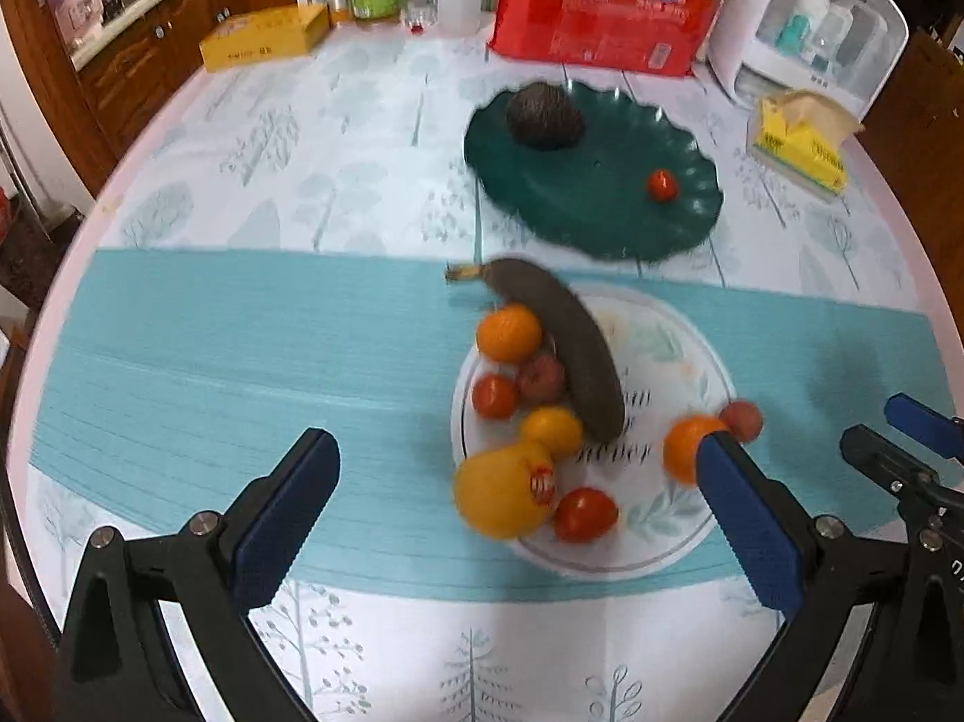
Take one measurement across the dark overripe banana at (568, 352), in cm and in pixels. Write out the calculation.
True size ≈ 13.2 cm
Edges: (489, 260), (624, 418)
Apparent size = √((624 − 489)² + (418 − 260)²) = 208 px
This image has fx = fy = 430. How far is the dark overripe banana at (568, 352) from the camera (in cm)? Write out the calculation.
Depth = focal length × true size ÷ apparent size = 430 × 13.2 ÷ 208 = 27.3 cm
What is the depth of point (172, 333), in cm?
24.8
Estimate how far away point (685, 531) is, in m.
0.230
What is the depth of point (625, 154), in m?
0.385
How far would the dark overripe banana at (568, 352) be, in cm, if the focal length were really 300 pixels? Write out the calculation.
Depth = focal length × true size ÷ apparent size = 300 × 13.2 ÷ 208 = 19.0 cm
